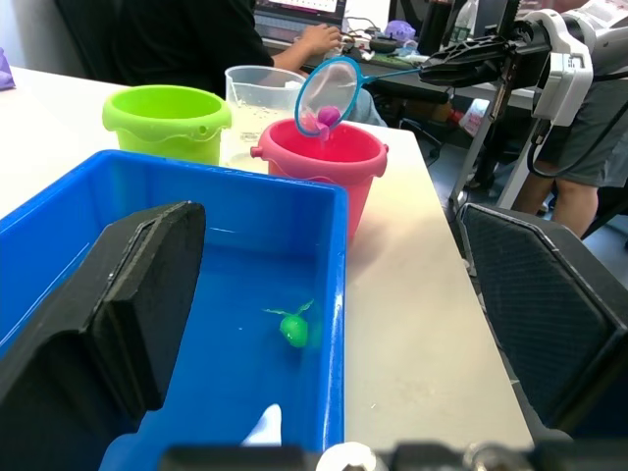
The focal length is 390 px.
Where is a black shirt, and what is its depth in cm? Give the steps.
Position in the image: (171, 41)
Opposite edges: (114, 48), (264, 48)
Size in pixels = 264 - 114 = 150 px
Physical size ≈ 34.2 cm
Depth = focal length × physical size / size in pixels = 390 × 34.2 / 150 = 88.9 cm
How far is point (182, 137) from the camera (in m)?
0.330
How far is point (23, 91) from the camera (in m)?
0.605
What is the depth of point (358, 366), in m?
0.257
